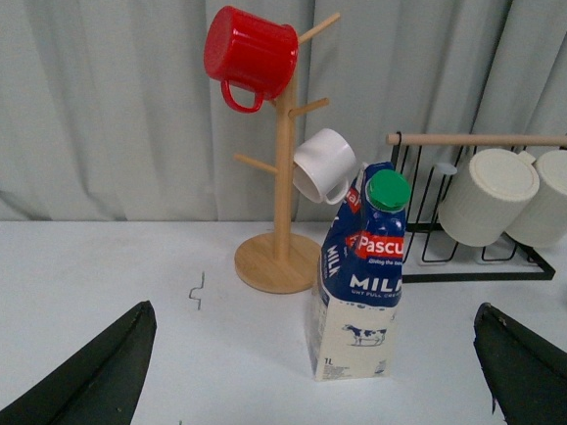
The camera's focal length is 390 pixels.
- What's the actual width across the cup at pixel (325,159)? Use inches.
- 3 inches.
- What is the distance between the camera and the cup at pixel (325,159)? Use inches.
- 18 inches.
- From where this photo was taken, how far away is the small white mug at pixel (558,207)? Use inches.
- 17 inches.
